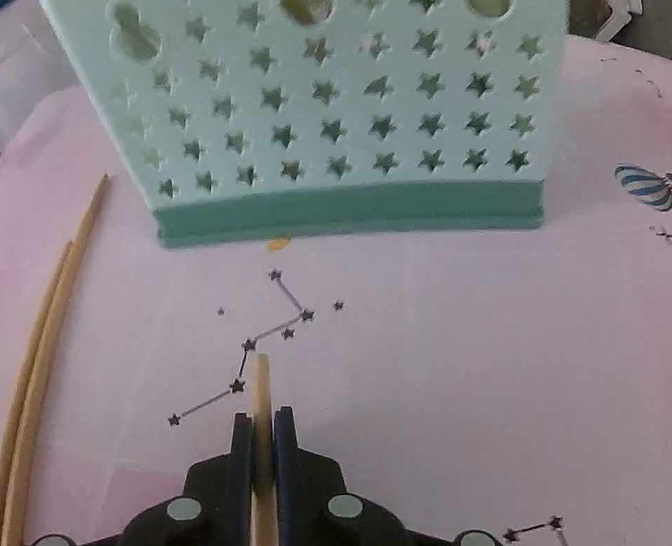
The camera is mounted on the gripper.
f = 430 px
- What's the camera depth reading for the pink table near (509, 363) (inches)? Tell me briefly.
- Somewhere near 5.5 in.
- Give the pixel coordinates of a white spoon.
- I can't answer that: there isn't a white spoon in the photo.
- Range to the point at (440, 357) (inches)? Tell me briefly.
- Maybe 5.7 in.
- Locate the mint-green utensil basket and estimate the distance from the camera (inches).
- (321, 91), 5.6 in
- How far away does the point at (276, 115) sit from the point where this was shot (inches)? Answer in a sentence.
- It's roughly 5.9 in from the lens.
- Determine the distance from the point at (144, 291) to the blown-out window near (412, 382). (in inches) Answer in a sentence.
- I don't see any blown-out window in this image.
